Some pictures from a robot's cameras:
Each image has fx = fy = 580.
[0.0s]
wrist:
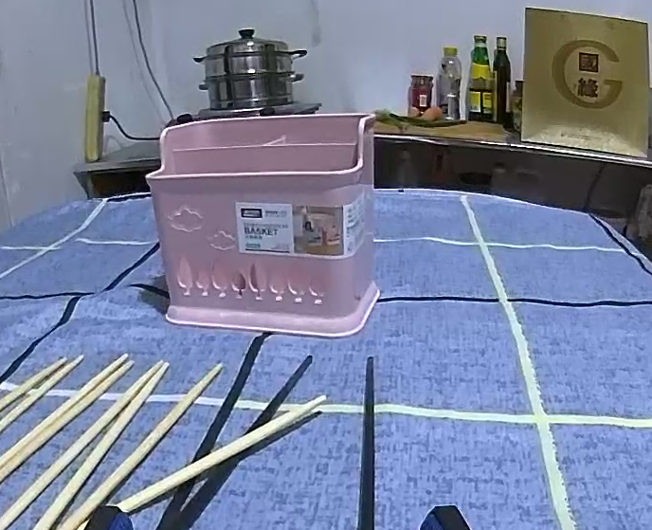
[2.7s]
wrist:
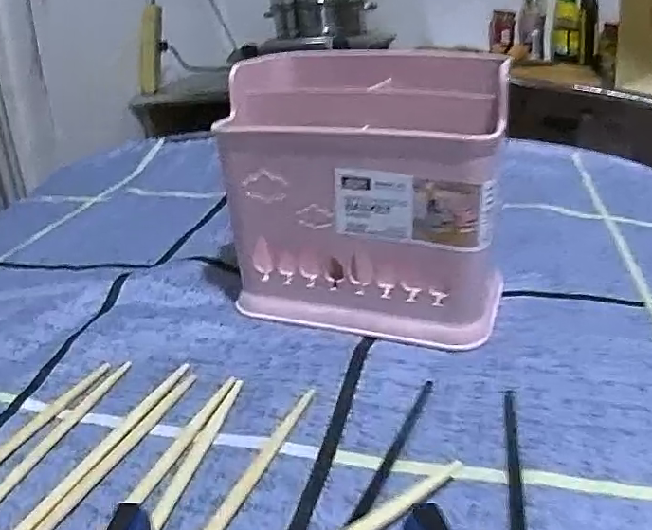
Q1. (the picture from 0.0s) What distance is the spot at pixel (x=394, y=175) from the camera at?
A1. Close to 162.4 cm.

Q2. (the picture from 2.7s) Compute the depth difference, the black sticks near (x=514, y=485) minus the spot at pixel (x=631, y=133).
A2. Roughly -116.5 cm.

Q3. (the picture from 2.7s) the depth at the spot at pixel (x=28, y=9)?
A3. About 106.2 cm from the camera.

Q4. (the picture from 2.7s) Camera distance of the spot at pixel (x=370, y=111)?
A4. Roughly 30.6 cm from the viewpoint.

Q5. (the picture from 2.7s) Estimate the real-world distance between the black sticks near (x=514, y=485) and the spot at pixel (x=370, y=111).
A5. My estimate is 19.9 cm.

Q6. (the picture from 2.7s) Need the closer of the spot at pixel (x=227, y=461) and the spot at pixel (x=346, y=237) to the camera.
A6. The spot at pixel (x=227, y=461).

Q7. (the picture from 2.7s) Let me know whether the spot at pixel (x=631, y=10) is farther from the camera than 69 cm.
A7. Yes

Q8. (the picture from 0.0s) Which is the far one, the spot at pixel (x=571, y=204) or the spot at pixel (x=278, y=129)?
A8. The farther one is the spot at pixel (x=571, y=204).

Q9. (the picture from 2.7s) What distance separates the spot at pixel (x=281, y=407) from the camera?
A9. About 25.6 cm from the camera.

